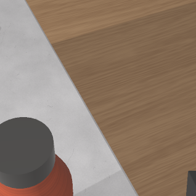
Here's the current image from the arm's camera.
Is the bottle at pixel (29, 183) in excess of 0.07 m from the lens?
yes
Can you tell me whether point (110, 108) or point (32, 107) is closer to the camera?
point (32, 107)
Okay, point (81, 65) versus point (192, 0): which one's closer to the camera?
point (81, 65)
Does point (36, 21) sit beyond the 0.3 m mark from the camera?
yes
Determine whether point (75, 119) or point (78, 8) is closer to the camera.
point (75, 119)
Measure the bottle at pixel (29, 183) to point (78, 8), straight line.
about 1.512 m
